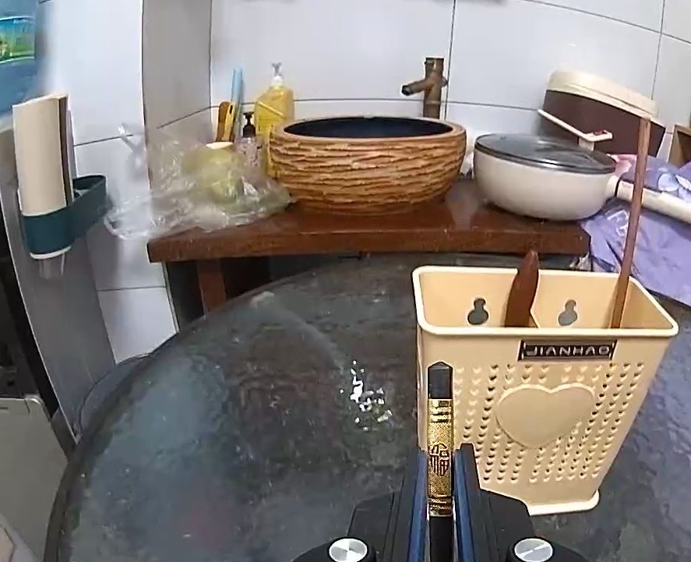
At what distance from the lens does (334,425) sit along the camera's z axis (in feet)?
1.26

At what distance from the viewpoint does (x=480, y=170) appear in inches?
34.10

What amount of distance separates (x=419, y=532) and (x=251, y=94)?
1.20 m

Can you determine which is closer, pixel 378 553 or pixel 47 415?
pixel 378 553

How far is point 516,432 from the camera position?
0.25m

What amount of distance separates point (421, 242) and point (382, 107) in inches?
20.14

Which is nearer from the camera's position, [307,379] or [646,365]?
[646,365]

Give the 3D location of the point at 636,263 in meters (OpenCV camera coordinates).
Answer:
(0.521, -0.043, 0.750)

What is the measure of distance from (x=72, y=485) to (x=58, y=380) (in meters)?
0.50

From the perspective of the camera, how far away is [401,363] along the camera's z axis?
46.0 centimetres

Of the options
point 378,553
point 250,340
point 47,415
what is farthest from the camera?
point 47,415

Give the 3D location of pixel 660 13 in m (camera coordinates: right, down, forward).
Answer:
(0.814, -0.792, 0.970)

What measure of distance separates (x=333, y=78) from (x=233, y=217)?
0.49 meters

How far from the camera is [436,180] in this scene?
83.6cm

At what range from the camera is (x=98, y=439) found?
0.37 m

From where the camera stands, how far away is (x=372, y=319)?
0.54 m

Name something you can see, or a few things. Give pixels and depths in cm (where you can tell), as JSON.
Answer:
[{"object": "wooden side table", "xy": [367, 236], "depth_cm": 79.2}, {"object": "round glass table", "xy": [258, 404]}, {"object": "brown chopstick", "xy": [631, 232], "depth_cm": 26.2}, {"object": "dark wooden handle", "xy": [524, 298], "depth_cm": 26.6}, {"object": "cream utensil holder", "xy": [542, 411], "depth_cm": 23.7}, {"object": "gold band", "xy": [438, 427]}]

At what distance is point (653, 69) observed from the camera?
104.8 centimetres
